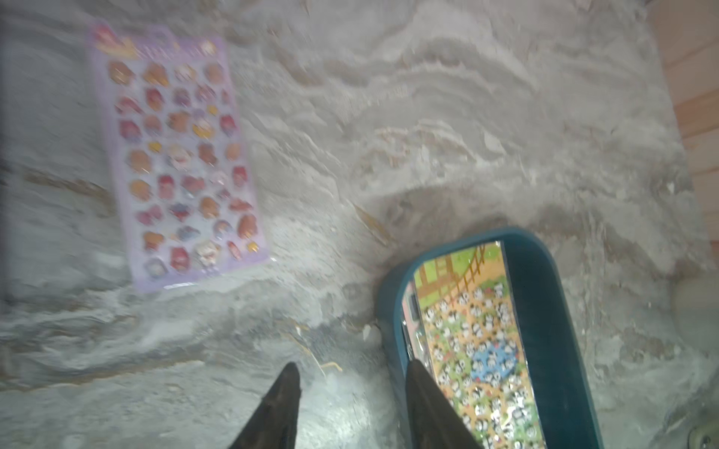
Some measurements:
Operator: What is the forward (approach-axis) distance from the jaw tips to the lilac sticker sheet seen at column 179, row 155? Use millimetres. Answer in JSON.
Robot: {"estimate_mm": 145}
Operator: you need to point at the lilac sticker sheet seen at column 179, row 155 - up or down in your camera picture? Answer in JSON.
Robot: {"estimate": "up"}
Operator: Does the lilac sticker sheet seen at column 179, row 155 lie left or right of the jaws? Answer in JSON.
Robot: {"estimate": "left"}
